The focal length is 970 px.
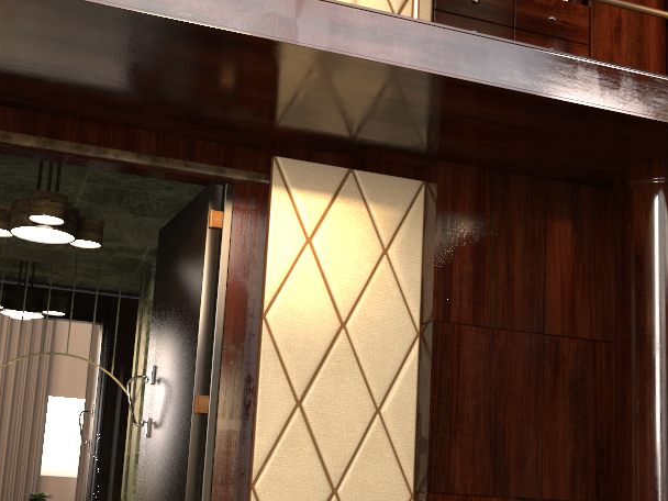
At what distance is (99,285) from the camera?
513 cm

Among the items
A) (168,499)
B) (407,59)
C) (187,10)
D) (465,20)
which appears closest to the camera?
(187,10)

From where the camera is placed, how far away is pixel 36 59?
2997 millimetres

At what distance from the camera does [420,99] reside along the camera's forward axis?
3.14 metres

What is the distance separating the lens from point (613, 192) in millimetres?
3705

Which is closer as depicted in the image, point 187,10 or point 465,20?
point 187,10

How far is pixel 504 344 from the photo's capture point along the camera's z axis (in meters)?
3.58

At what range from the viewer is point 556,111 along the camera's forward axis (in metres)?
3.18

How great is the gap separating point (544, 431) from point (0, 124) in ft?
7.27

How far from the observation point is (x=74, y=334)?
198 inches

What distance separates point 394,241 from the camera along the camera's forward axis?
3626 mm

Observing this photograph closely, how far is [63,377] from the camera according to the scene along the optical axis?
495cm

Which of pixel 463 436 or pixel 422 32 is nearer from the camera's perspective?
pixel 422 32

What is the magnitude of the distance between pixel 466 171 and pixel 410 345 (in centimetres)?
69

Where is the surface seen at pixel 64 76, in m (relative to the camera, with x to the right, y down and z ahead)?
(-0.85, -0.55, 3.10)

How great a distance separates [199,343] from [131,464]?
1683mm

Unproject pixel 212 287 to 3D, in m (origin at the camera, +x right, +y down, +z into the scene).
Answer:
(-0.44, 0.13, 3.53)

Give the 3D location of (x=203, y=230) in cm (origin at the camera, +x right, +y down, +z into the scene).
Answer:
(-48, -7, 360)

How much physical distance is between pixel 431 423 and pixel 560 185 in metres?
1.09

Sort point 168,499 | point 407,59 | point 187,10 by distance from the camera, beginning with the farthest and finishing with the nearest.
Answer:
point 168,499, point 407,59, point 187,10

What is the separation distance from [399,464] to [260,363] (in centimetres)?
62

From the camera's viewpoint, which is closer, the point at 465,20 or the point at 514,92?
the point at 514,92

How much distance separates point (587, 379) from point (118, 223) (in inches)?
97.1
